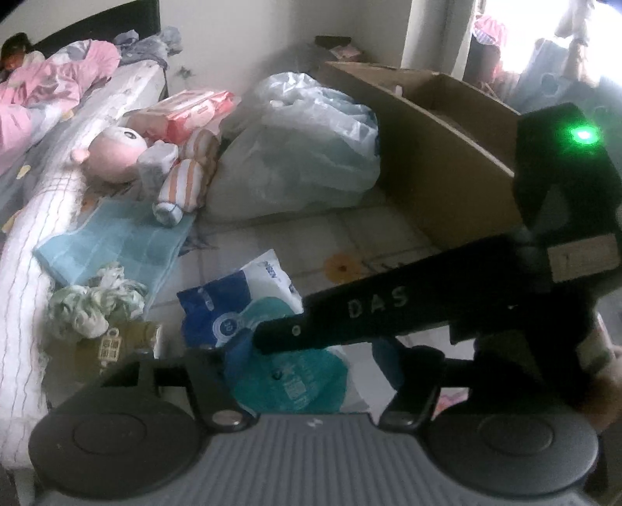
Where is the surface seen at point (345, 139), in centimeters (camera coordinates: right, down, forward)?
(2.6, -11.2, 24.4)

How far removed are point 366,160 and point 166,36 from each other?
5.488ft

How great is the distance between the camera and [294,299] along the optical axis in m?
0.180

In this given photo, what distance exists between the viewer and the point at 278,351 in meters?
0.136

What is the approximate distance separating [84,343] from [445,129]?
34.9cm

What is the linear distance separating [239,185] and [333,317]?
207mm

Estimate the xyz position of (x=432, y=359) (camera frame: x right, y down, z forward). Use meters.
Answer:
(0.040, 0.033, 0.091)

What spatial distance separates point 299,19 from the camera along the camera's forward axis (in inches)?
55.11

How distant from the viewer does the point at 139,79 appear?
671mm

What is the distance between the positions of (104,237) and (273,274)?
0.635 ft

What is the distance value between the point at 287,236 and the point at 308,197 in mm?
43

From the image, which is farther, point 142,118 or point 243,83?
point 243,83

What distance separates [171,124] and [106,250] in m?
0.247

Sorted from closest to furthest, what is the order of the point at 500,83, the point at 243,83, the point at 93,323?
the point at 93,323
the point at 243,83
the point at 500,83

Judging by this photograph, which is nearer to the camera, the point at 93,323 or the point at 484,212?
the point at 93,323

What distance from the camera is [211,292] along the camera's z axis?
184mm

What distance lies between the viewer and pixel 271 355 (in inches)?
5.85

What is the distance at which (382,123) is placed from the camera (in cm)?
30.3

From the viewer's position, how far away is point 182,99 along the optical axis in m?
0.407

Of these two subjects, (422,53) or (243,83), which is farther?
(243,83)

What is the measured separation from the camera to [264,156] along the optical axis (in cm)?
26.2

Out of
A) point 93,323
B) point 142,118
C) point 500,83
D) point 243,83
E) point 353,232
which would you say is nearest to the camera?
point 93,323

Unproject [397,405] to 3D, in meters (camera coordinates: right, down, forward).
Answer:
(0.021, 0.036, 0.066)
